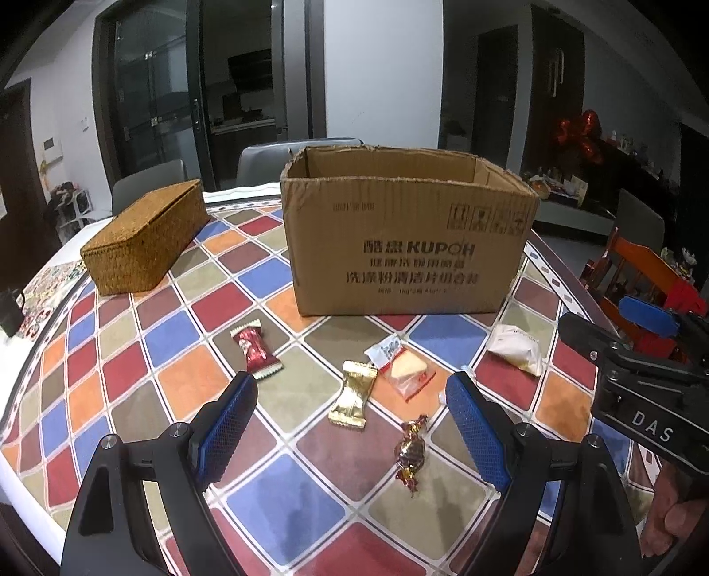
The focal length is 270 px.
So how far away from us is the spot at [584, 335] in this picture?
I'd say 10.1 cm.

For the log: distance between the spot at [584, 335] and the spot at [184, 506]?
They're about 17.3 cm apart.

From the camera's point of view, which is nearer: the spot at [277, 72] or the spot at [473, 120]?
The spot at [277, 72] sits closer.

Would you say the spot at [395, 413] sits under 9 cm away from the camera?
No

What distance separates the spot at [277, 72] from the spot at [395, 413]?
Around 174.6 cm, point to point.

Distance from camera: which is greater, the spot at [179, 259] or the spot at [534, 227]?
The spot at [534, 227] is further away.

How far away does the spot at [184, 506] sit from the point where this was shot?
Maybe 4.2 cm.

